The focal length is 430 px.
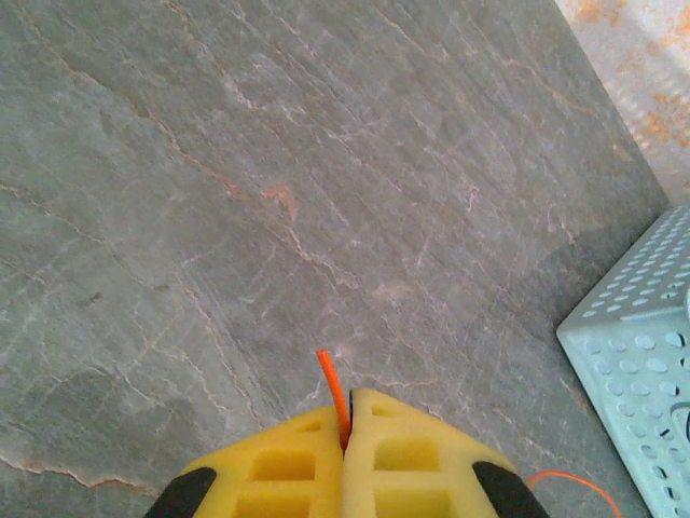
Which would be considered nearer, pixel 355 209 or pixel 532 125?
pixel 355 209

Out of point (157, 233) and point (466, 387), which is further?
point (466, 387)

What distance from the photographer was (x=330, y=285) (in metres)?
0.209

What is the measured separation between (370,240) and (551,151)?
22.1 centimetres

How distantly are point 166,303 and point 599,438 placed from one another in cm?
28.8

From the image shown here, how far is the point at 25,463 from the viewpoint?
5.25 inches

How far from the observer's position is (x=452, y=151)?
28.8cm

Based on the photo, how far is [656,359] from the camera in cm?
23.7

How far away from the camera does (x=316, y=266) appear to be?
8.20 inches

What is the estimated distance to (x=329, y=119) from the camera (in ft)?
0.785

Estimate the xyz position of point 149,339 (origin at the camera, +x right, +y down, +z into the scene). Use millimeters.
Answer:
(-73, 30, 161)

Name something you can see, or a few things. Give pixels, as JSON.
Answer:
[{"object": "orange cable", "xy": [333, 389]}]

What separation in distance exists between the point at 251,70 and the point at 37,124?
103 mm

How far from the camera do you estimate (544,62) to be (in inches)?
15.74

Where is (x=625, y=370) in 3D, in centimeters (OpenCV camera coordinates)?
(17.3, 6.7, 25.3)

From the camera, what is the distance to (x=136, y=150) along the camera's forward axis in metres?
0.179

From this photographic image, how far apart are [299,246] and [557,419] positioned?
7.88 inches

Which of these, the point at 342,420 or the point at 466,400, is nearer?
the point at 342,420
